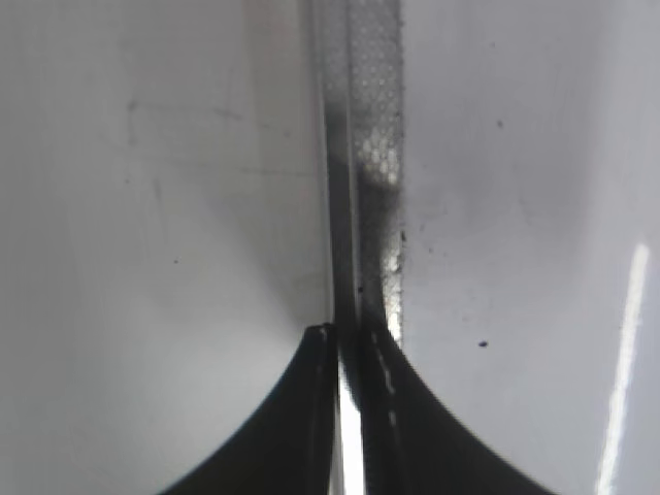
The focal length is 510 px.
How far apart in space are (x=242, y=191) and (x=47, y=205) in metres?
0.042

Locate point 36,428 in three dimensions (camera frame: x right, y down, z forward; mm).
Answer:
(-74, 50, 130)

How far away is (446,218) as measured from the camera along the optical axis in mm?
109

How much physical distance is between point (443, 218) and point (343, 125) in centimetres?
2.9

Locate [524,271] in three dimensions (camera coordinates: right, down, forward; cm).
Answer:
(4.4, 0.9, 11.5)

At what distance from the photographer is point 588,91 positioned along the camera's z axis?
3.99 inches

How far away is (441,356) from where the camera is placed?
0.122m

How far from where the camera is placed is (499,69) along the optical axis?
9.9 cm

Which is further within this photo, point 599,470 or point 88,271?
point 599,470

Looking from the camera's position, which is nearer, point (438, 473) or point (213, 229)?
point (438, 473)

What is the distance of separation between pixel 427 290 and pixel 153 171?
65 mm

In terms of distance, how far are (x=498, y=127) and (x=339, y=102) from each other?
32 mm

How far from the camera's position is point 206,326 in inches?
4.78

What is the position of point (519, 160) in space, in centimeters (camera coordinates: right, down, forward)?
(3.9, -1.4, 10.5)

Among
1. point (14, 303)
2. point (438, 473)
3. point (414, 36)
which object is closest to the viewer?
point (438, 473)

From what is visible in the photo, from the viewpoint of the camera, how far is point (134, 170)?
4.23 inches

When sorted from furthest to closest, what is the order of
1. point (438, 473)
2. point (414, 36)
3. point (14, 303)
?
1. point (14, 303)
2. point (414, 36)
3. point (438, 473)

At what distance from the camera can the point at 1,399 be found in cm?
12.6

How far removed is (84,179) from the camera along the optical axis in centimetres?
10.9

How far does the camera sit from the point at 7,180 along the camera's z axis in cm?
10.8

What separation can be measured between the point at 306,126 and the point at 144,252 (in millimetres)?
46

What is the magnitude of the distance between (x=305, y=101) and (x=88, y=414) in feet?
0.310

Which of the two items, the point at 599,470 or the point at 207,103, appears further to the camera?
the point at 599,470
